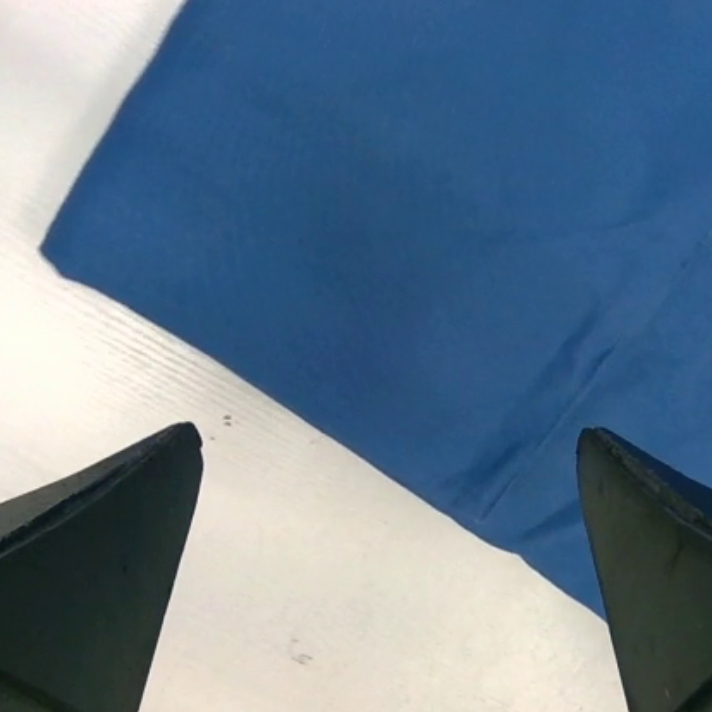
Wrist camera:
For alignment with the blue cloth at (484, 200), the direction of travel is right.
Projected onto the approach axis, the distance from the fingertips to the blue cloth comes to 151 millimeters.
